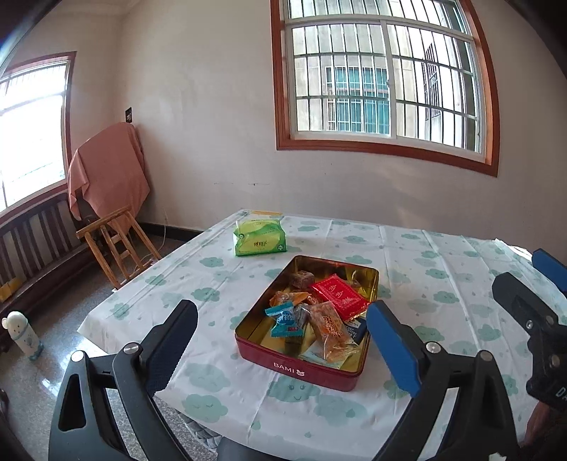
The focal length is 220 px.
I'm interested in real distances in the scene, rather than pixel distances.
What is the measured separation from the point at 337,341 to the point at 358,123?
58.66 inches

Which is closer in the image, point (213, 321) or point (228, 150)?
point (213, 321)

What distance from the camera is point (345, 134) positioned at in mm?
1281

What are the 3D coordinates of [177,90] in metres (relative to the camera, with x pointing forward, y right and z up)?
(1.460, -0.955, 1.361)

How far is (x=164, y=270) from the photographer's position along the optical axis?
1.653 feet

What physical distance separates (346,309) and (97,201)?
7.220 feet

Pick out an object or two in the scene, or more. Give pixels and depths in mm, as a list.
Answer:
- tablecloth (443,284): 400 mm

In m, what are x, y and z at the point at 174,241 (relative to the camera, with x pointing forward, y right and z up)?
(2.123, -1.146, -0.007)

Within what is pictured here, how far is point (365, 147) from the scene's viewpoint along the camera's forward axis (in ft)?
3.88

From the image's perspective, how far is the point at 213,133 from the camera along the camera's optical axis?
1.52m

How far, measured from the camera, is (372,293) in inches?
15.01

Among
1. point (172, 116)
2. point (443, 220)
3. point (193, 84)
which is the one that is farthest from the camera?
point (172, 116)

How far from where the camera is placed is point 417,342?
2.78 inches

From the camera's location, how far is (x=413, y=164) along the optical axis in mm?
1104

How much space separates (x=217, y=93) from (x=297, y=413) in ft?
6.12

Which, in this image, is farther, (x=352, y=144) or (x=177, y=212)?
(x=177, y=212)

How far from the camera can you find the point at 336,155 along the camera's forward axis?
1272mm

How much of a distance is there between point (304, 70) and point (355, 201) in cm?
107.2
